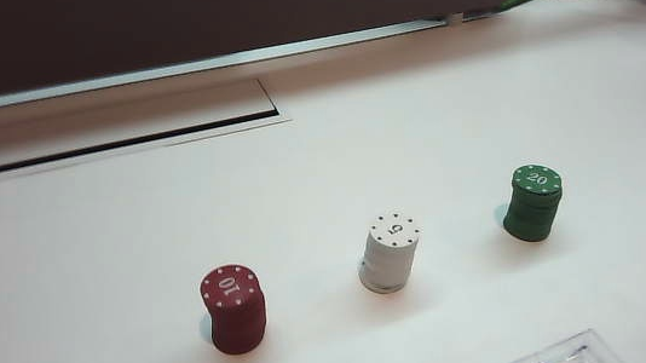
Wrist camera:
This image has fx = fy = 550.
width of the chip: 38 mm
the chip end-to-end length: 64 mm
distance from camera to the chip: 456 mm
